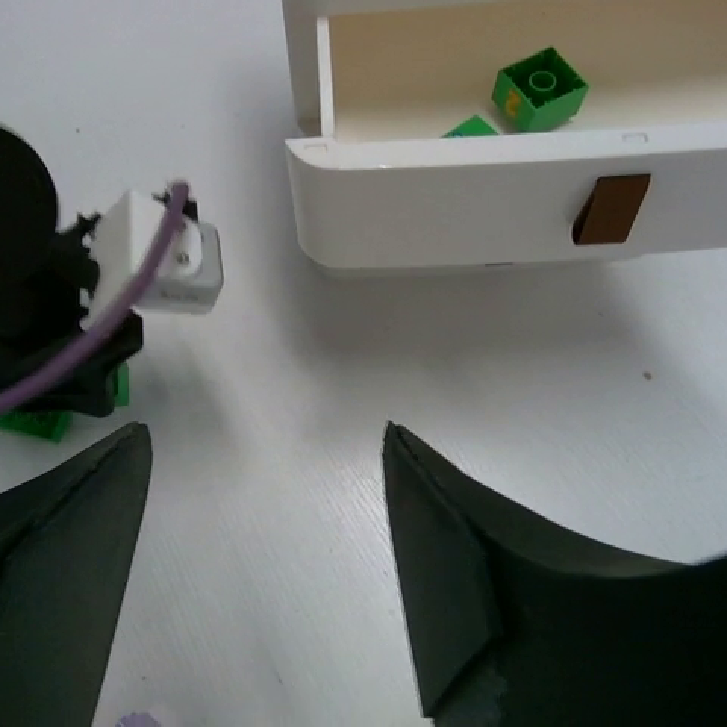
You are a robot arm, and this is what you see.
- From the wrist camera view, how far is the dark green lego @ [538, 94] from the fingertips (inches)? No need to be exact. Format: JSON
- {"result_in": 10}
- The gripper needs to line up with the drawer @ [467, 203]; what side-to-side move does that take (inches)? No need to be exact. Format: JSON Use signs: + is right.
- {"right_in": 3}
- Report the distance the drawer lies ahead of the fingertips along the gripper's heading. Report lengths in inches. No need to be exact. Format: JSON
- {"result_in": 5}
